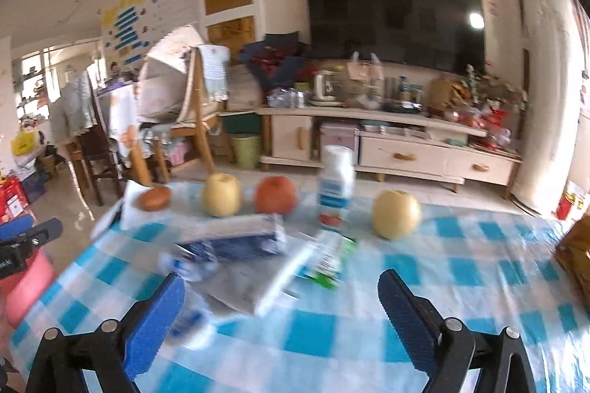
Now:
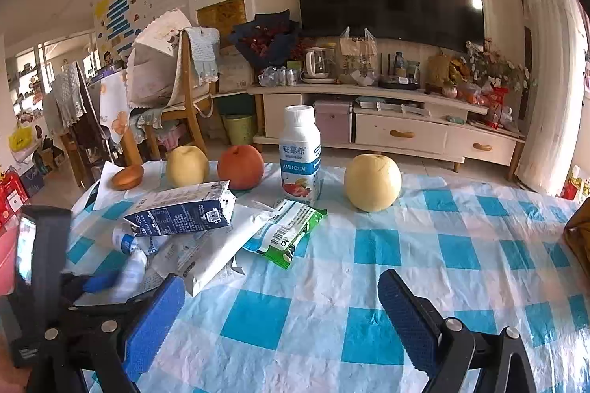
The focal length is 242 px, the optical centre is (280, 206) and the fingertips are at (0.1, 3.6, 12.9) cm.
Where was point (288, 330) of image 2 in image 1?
[338, 340]
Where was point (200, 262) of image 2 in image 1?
[259, 287]
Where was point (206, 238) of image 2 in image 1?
[264, 266]
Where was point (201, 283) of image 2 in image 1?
[261, 305]
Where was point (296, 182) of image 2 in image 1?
[331, 214]
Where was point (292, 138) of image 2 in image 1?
[331, 176]
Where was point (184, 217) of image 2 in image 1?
[241, 247]
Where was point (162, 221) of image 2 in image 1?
[218, 250]
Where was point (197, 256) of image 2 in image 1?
[256, 282]
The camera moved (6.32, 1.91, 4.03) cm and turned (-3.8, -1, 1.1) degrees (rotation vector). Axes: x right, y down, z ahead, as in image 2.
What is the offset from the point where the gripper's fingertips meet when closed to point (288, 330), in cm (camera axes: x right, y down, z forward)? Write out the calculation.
Match in image 1: (338, 340)
Lens distortion: too large to triangulate
Depth by eye ≈ 19.7 cm
Right of the camera ≈ 0.7 cm
Down from the camera ≈ 11.2 cm
Offset = (right, down, depth) − fingertips = (0.7, 11.2, 19.7) − (0.1, 3.6, 12.9) = (0.6, 7.6, 6.8) cm
Between the fingers? no
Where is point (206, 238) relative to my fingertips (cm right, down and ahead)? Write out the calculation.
Match in image 1: (264, 266)
Lens distortion: small
Without the rotation = (264, 266) rotated by (3.8, 1, -1.1) degrees = (269, 249)
Parallax in x = 269 − 206 = 63 px
Pixels from centre = 269 − 280 = -11 px
Depth = (focal length × move right − pixels from centre × move ahead) ÷ parallax = (242 × 6.32 − (-11) × 4.03) ÷ 63 = (1529.44 − (-44.33)) ÷ 63 = 1573.77 ÷ 63 = 25.0 cm
Right of the camera ≈ -8.0 cm
Down from the camera ≈ 3.5 cm
Offset = (right, down, depth) − fingertips = (-8.0, 3.5, 25.0) − (0.1, 3.6, 12.9) = (-8.1, -0.1, 12.1) cm
Between the fingers? no
